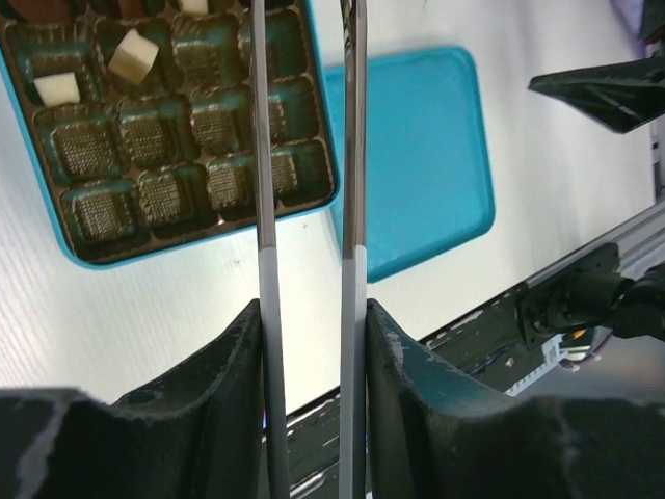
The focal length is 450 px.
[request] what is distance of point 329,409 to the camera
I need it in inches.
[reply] 16 in
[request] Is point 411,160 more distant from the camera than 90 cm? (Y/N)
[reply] N
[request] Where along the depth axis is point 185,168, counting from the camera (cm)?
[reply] 30 cm
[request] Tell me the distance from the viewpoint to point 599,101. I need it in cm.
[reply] 33 cm
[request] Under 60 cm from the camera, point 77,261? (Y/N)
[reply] Y
